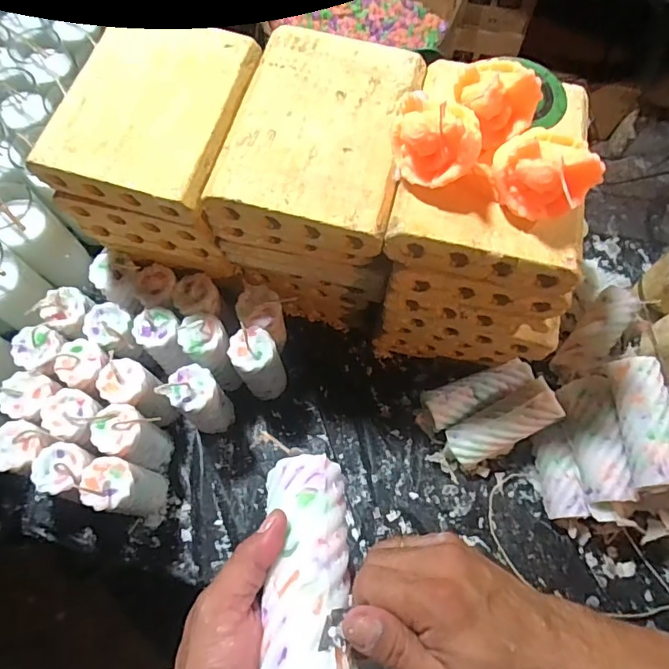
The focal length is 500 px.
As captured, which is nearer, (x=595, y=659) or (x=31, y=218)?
(x=595, y=659)

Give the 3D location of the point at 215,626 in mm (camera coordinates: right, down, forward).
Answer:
(-62, 152, 259)

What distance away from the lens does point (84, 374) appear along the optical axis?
547 millimetres

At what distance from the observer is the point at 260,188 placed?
42.4 centimetres

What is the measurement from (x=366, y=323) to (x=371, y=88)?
0.316 m

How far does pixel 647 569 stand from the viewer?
581mm

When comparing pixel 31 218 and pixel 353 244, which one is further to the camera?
pixel 31 218

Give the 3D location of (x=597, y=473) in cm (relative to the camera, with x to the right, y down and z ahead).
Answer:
(28.7, 15.2, 54.3)

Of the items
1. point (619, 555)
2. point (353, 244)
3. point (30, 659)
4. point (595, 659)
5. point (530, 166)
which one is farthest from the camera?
point (30, 659)

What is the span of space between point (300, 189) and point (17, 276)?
38.8cm

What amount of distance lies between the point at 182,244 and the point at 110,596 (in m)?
1.070

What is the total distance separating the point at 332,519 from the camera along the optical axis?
311 mm

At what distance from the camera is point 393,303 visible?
50.8cm

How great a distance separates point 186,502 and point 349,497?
0.201 m

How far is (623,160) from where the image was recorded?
1.697 m

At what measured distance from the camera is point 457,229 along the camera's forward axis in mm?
410

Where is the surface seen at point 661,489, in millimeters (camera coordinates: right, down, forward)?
(330, 156, 502)

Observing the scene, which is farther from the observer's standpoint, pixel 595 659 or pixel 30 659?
pixel 30 659

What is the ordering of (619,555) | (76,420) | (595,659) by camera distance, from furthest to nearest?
1. (619,555)
2. (76,420)
3. (595,659)

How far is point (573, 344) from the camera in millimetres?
643

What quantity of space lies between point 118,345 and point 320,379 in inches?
10.12

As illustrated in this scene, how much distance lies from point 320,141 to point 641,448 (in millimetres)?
443

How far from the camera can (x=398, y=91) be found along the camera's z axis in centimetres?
46.5
